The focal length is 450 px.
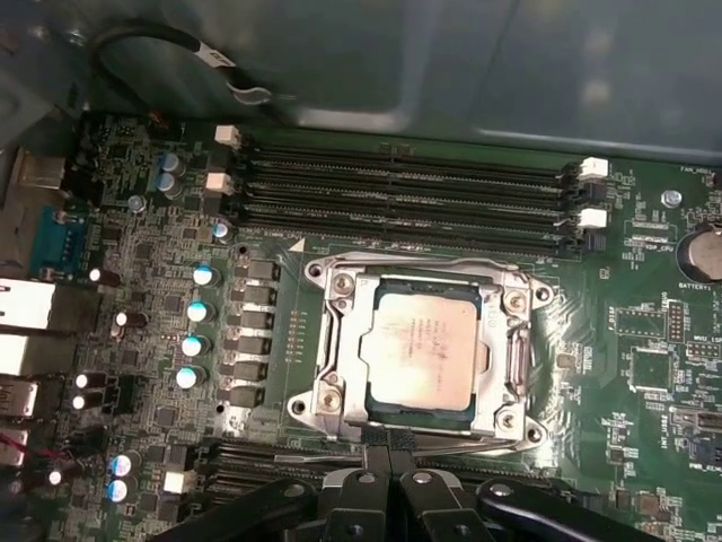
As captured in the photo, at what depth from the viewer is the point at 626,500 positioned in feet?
0.568

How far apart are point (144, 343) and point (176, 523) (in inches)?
2.83

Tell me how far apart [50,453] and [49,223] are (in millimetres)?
93

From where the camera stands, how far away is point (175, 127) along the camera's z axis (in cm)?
20.3

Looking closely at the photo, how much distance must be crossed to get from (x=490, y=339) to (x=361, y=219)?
0.073 m

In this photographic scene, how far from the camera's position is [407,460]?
0.431ft

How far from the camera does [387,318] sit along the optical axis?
7.08 inches

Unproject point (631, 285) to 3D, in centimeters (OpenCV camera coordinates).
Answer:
(11.4, 0.4, 18.6)

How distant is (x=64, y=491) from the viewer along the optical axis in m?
0.181

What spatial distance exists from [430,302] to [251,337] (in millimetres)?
74

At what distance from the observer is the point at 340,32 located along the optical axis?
14.2cm

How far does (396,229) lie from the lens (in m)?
0.189

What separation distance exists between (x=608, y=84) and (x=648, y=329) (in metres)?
0.100

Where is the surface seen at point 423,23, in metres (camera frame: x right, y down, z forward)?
(0.019, -0.076, 0.133)

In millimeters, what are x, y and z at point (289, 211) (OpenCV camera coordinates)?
(-31, -28, 195)

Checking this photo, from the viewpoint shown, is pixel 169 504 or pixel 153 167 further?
pixel 153 167

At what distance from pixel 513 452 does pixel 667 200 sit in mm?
125

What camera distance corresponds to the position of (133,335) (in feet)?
0.621

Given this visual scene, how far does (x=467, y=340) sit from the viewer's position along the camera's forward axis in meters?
0.177

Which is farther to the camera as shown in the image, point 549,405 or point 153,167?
point 153,167
